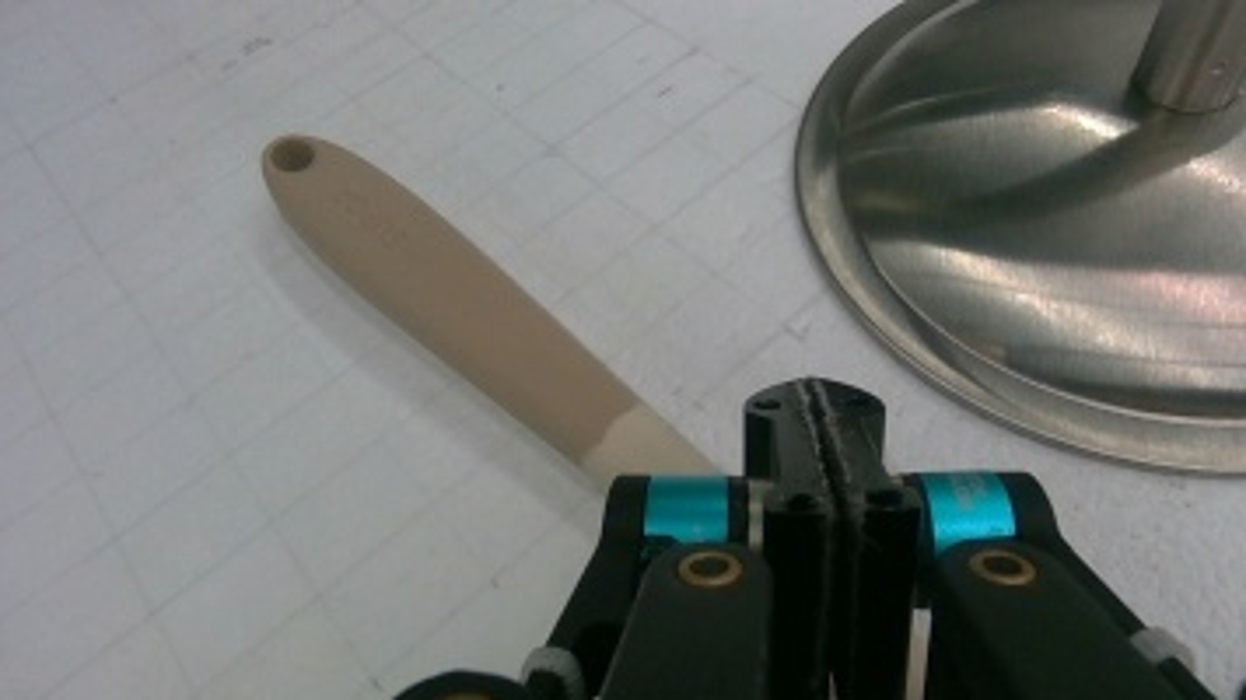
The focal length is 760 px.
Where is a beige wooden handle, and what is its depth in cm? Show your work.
Pixel: (460, 316)
Edge pixels: (444, 363), (512, 283)
Apparent size = sqrt((512 - 444)^2 + (363 - 283)^2) = 105 px
Physical size ≈ 2.0 cm
Depth = focal length * physical size / apparent size = 760 * 2.0 / 105 = 14.5 cm
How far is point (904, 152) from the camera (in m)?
0.164
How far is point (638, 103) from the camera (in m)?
0.187
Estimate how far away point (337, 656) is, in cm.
12.7
